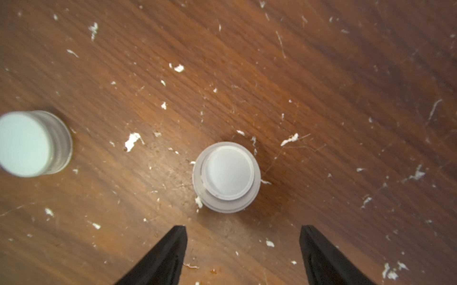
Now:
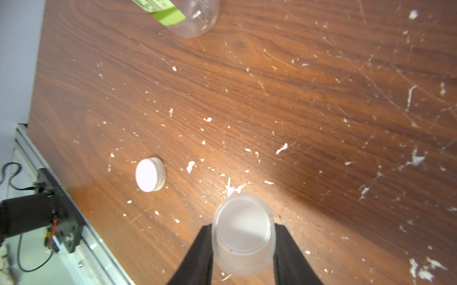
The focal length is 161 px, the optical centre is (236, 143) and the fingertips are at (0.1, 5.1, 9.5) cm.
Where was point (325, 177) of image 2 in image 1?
[332, 182]
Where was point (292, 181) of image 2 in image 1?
[294, 183]
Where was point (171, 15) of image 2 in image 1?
out of view
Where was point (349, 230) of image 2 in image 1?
[341, 238]
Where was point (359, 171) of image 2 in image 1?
[367, 180]
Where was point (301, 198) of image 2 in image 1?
[300, 203]
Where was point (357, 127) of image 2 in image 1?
[379, 131]
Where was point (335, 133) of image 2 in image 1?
[356, 133]
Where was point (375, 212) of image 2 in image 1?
[369, 222]
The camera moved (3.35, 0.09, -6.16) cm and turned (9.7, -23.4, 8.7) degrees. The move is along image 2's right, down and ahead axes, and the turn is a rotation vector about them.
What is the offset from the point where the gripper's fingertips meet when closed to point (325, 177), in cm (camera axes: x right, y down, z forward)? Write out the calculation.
In image 1: (332, 182)
Lens distortion: small
With the camera's turn undone = (332, 182) rotated by (-9.7, 23.4, -8.7) degrees = (485, 210)
Parallax in x = 485 - 325 = 160 px
Pixels from centre = 485 - 236 = 249 px
Depth = (focal length × move right - pixels from centre × move ahead) / parallax = (161 × 3.35 - 249 × (-6.16)) / 160 = (539.35 - (-1533.84)) / 160 = 2073.19 / 160 = 13.0 cm
Right of the camera = (x - centre x) × depth / focal length = (325 - 236) × 13.0 / 161 = 7.2 cm
Down from the camera = (y - centre y) × depth / focal length = (177 - 143) × 13.0 / 161 = 2.7 cm
From the fingertips = (right, down, depth) - fingertips = (7.2, 2.7, 13.0) - (0.1, 5.1, 9.5) = (7.1, -2.4, 3.5) cm
Between the fingers? no
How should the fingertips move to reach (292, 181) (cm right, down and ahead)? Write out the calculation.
In image 1: (294, 183)
Lens distortion: small
With the camera's turn undone = (294, 183) rotated by (-9.7, 23.4, -8.7) degrees = (406, 212)
Parallax in x = 406 - 292 = 114 px
Pixels from centre = 406 - 236 = 170 px
Depth = (focal length × move right - pixels from centre × move ahead) / parallax = (161 × 3.35 - 170 × (-6.16)) / 114 = (539.35 - (-1047.2)) / 114 = 1586.55 / 114 = 13.9 cm
Right of the camera ≈ 4.8 cm
Down from the camera ≈ 3.1 cm
From the fingertips = (right, down, depth) - fingertips = (4.8, 3.1, 13.9) - (0.1, 5.1, 9.5) = (4.7, -2.0, 4.4) cm
Between the fingers? no
